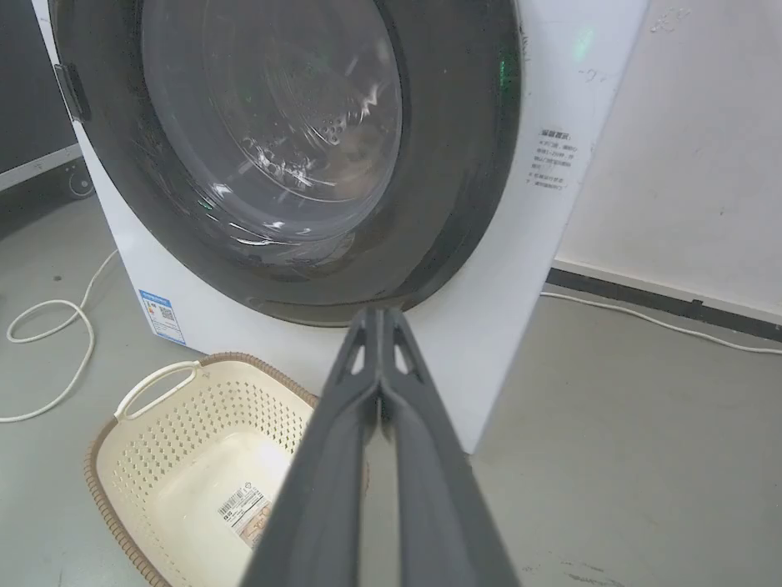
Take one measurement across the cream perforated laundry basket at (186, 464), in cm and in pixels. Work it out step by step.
True span ≈ 27.1 cm
Opposite edges: (141, 573), (232, 354)
Span in pixels = √((232 - 141)² + (573 - 354)²) = 237 px
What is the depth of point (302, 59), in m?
0.41
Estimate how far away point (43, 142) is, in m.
1.06
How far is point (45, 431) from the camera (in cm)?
64.1
